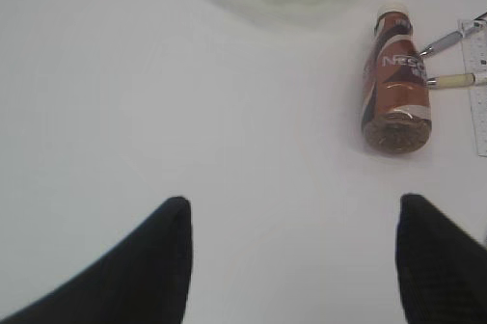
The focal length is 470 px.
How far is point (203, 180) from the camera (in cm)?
39.3
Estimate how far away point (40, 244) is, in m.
0.357
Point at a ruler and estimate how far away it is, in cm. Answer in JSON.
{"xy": [485, 101], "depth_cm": 45.0}
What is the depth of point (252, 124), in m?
0.431
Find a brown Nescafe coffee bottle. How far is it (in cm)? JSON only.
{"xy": [395, 108], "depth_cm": 37.4}
